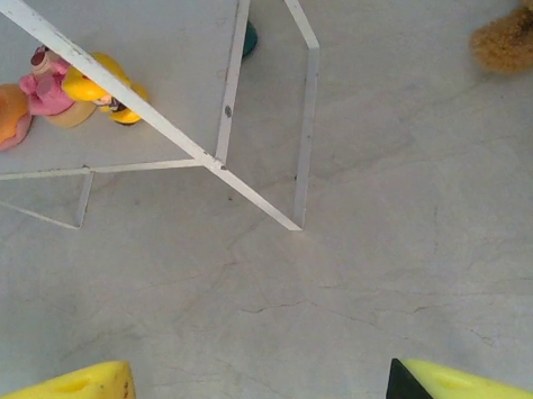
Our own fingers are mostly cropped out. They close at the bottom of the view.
TCP to the yellow duck at <77, 85> along tool axis - 21.0 cm
gripper centering move for the yellow duck at <77, 85> - Left by 11.1 cm, up by 2.5 cm
